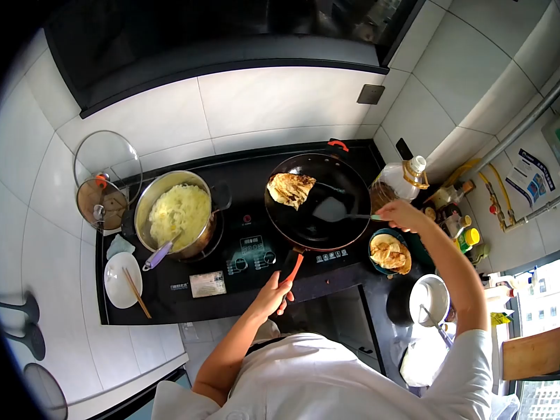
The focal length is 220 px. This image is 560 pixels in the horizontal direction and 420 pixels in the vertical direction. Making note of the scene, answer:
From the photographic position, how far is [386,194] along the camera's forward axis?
63.9 cm

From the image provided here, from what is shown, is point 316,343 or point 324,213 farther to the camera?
point 324,213

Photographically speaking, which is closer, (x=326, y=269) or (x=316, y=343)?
(x=316, y=343)

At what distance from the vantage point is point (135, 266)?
2.056ft

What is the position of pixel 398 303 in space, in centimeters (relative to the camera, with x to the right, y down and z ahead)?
(44.5, 36.4, 68.0)

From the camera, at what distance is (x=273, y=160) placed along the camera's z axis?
28.42 inches

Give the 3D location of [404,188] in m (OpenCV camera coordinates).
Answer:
(0.382, -0.069, 0.582)

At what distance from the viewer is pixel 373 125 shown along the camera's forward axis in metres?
0.829

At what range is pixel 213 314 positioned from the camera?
0.635m

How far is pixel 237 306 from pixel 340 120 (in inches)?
30.36

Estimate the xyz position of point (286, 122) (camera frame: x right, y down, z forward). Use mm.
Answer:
(15, -319, 743)

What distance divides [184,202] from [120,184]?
428 millimetres

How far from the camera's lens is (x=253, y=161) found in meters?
0.740

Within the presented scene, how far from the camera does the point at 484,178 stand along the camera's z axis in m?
0.545

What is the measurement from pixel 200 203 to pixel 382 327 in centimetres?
74.6

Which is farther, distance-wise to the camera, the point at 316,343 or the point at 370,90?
the point at 370,90

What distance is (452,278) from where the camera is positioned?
0.278m

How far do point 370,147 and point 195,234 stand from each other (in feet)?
2.763

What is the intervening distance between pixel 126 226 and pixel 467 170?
4.316 feet

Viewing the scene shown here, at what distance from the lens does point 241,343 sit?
35.9 cm

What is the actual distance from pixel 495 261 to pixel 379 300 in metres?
0.690
